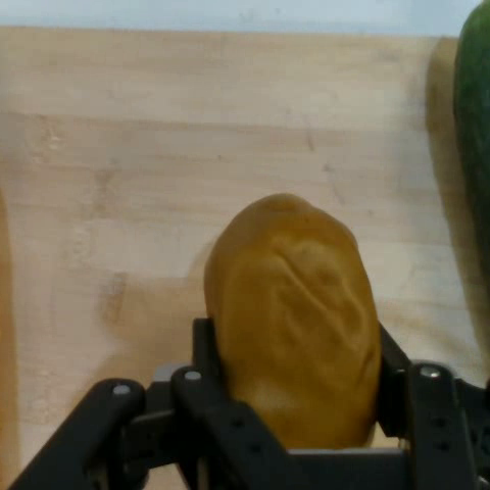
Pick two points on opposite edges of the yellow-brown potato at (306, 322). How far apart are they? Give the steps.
Physical size ≈ 4.0 cm
Endpoints: (217, 345), (375, 305)
Size in pixels = √((375 − 217)² + (345 − 305)²) = 163 px
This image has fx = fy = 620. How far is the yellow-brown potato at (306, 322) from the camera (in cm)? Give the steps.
Depth = focal length × physical size ÷ size in pixels = 620 × 4.0 ÷ 163 = 15.2 cm
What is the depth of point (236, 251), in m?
0.163
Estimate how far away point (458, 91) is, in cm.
24.6
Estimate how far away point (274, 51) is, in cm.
29.2
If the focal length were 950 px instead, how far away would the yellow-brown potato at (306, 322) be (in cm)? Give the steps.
Depth = focal length × physical size ÷ size in pixels = 950 × 4.0 ÷ 163 = 23.3 cm
